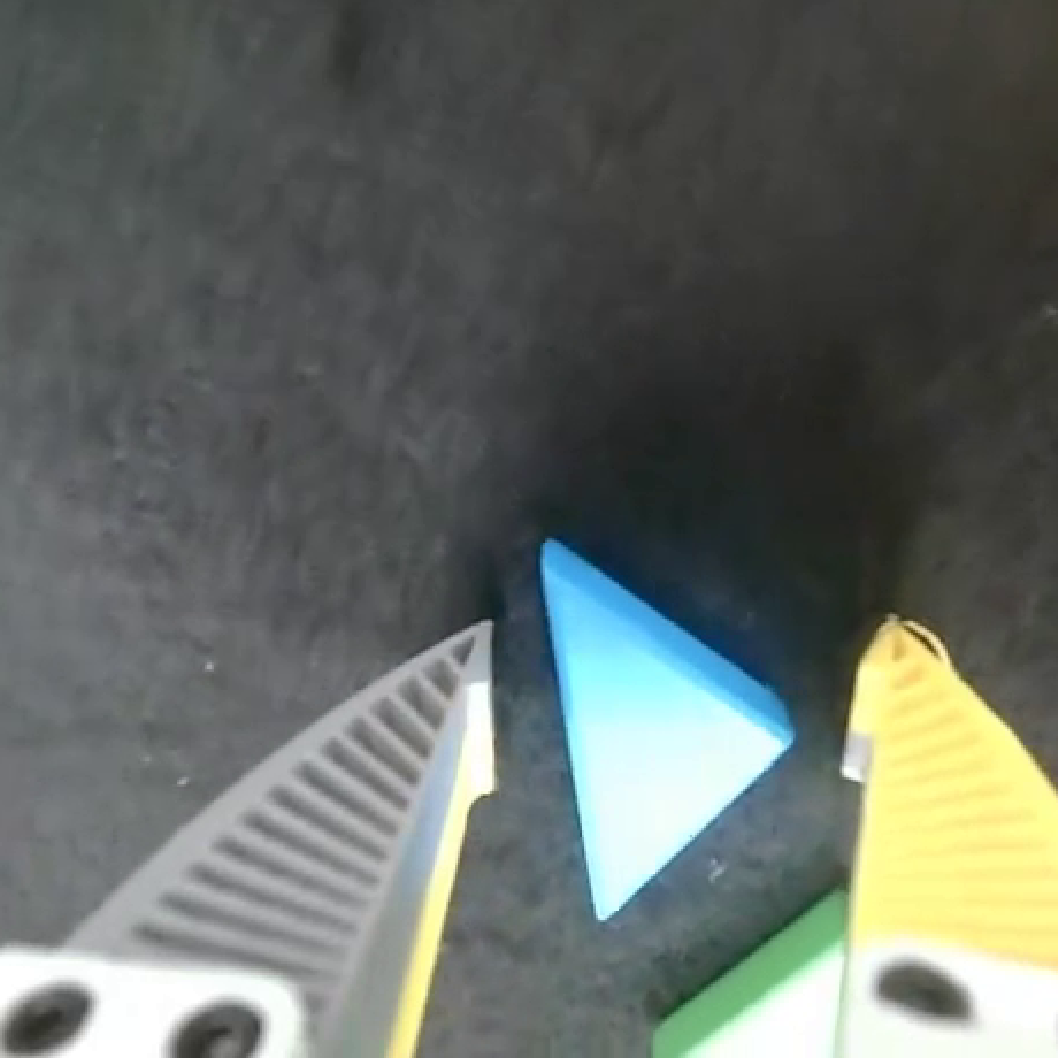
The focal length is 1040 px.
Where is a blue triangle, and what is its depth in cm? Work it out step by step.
Location: (677, 730)
Opposite edges: (567, 731), (776, 699)
Span in the image = √((776 − 567)² + (731 − 699)²) = 211 px
Real span ≈ 2.2 cm
Depth = focal length × real span / span in the image = 1040 × 2.2 / 211 = 10.8 cm
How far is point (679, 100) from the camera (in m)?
0.087
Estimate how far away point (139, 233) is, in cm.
9.3
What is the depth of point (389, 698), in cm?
9.9
